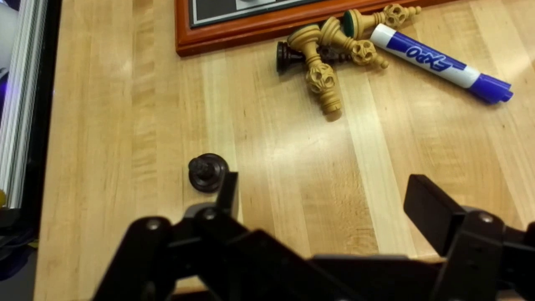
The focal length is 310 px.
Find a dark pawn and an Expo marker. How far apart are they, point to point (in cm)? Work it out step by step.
Dark pawn: pixel (207, 172), depth ~ 26.2 cm
Expo marker: pixel (430, 59), depth ~ 25.9 cm
Gap across the image ~ 21.2 cm
Depth gap = 26.2 - 25.9 = 0.3 cm
Total distance = sqrt(gap across the image**2 + depth gap**2) = sqrt(21.2**2 + 0.3**2) = 21.2 cm
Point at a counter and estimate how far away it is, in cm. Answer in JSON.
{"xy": [104, 146], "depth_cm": 31.2}
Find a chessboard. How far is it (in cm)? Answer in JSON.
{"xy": [234, 34], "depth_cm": 30.3}
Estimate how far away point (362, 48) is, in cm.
26.8
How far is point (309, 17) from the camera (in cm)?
29.2
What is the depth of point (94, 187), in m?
0.301
